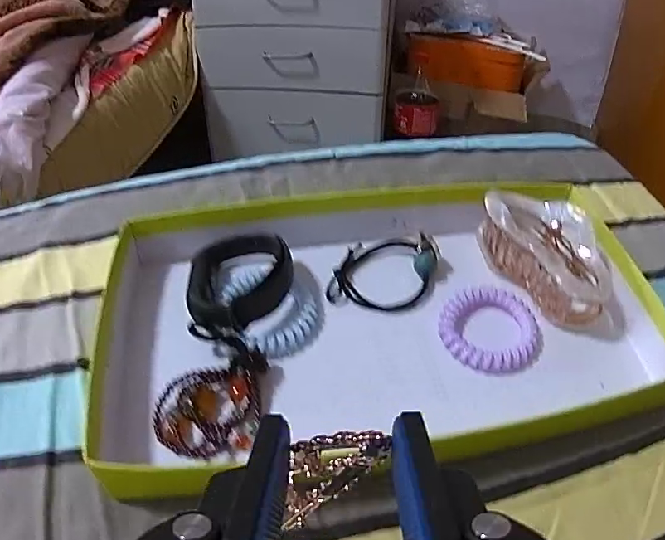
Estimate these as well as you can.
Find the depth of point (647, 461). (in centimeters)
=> 19.9 centimeters
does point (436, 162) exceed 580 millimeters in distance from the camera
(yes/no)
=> No
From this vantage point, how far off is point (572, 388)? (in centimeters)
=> 22.9 centimeters
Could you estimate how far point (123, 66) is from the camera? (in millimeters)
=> 828 millimeters
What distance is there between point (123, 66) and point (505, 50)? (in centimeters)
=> 85.0 centimeters
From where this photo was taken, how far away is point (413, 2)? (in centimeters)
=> 123.8 centimeters
